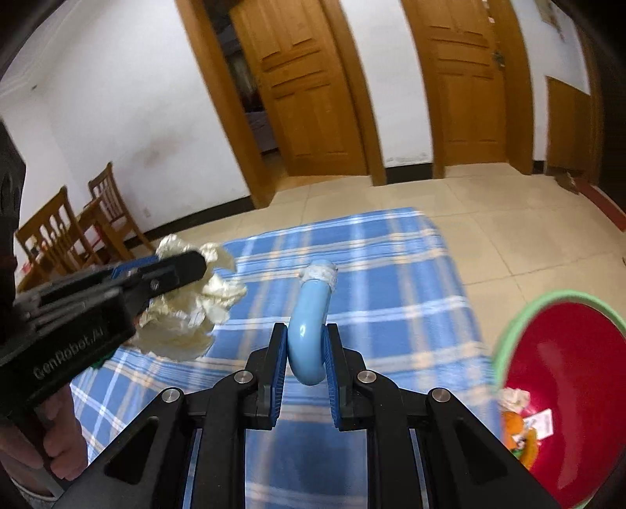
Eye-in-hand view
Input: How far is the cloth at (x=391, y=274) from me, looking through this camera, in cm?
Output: 22.7
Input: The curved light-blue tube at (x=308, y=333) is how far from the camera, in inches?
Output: 4.3
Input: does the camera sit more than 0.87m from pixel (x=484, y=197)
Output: Yes
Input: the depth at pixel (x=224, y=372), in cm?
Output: 19.3
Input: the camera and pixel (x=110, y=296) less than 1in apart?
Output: No
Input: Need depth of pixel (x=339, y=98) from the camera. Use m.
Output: 1.378
